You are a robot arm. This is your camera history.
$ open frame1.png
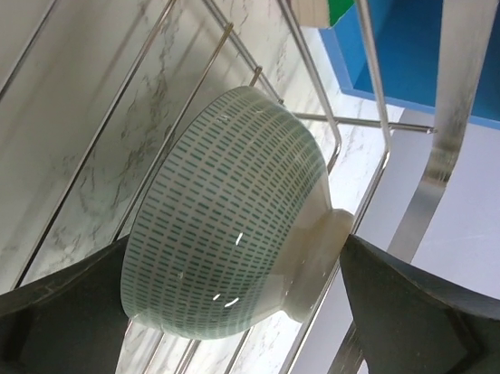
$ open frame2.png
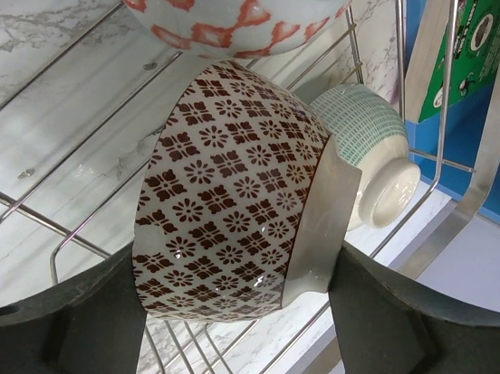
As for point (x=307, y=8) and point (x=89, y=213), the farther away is point (x=89, y=213).
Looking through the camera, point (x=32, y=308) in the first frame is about 73 mm away.
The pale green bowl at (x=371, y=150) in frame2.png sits 210 mm from the camera.
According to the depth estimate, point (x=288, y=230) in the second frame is 111 mm from the camera.
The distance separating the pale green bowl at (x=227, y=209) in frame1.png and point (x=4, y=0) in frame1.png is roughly 89 mm.
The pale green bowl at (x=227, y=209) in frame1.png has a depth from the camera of 103 mm.
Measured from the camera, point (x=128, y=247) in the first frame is 102 mm away.
